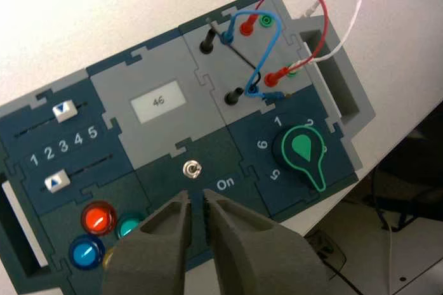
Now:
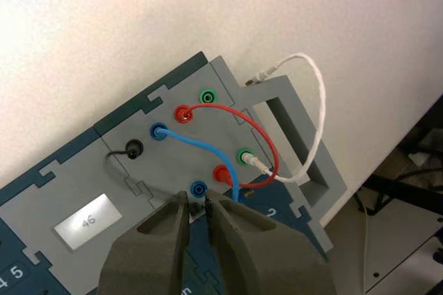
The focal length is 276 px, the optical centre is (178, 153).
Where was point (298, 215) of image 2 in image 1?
[332, 130]
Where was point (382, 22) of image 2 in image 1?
[402, 19]
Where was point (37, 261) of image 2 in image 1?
[110, 126]
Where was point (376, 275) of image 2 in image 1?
[402, 279]
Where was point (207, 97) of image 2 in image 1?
[266, 19]
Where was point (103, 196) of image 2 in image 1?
[175, 82]
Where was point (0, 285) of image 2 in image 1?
[76, 141]
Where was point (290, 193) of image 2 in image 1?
[325, 108]
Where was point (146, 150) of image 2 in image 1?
[215, 50]
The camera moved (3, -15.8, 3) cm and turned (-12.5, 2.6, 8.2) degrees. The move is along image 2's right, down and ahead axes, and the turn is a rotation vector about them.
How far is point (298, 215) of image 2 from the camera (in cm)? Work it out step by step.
Match in image 1: (332, 130)
Lens distortion: small
Without the rotation = (332, 130) rotated by (12.5, -2.6, -8.2) degrees = (314, 47)
Shift in y = 47 − 215 = -168 px
Pixels from centre = 47 − 153 = -106 px
Depth = (focal length × move down − pixels from centre × move ahead) / shift = (276 × (-15.8) − (-106) × 3) / (-168) = (-4360.8 − (-318)) / (-168) = -4042.8 / (-168) = 24.1 cm
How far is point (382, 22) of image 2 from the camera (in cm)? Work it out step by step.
Match in image 1: (402, 19)
Lens distortion: small
Without the rotation = (402, 19) rotated by (12.5, -2.6, -8.2) degrees = (387, -94)
Shift in y = -94 − 22 = -116 px
Pixels from centre = -94 − 153 = -247 px
Depth = (focal length × move down − pixels from centre × move ahead) / shift = (276 × (-15.8) − (-247) × 3) / (-116) = (-4360.8 − (-741)) / (-116) = -3619.8 / (-116) = 31.2 cm
